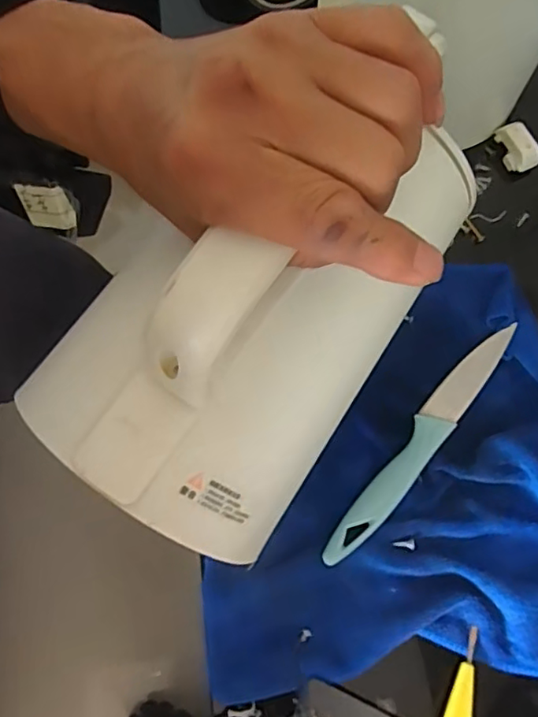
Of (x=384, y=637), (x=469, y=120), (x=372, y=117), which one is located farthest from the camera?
(x=469, y=120)

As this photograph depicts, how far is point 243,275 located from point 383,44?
86 mm

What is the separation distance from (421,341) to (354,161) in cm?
23.3

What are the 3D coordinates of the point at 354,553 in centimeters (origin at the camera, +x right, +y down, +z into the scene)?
(5.2, 11.5, 35.3)

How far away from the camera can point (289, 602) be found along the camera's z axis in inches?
13.83

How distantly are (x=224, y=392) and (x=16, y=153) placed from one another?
0.147m

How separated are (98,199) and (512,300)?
0.905 ft

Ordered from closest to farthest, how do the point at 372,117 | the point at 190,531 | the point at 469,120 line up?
the point at 372,117 < the point at 190,531 < the point at 469,120

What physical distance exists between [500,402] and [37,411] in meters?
0.285

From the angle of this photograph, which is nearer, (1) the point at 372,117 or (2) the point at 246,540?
(1) the point at 372,117

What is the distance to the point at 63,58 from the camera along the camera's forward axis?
202mm

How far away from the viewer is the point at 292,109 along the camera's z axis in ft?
0.534

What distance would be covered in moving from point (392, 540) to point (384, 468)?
4.3cm

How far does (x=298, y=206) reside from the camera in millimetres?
166

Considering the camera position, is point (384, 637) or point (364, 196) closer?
point (364, 196)

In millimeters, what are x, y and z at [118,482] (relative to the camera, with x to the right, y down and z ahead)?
(-58, 47, 231)

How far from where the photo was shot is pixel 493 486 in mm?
360

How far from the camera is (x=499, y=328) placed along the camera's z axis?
37.9 centimetres

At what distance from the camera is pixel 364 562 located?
353mm

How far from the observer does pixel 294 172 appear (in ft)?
0.544

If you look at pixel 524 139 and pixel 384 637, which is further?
pixel 524 139

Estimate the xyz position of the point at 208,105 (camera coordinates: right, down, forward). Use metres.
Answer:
(-0.018, -0.075, 0.161)

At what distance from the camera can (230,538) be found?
0.258m
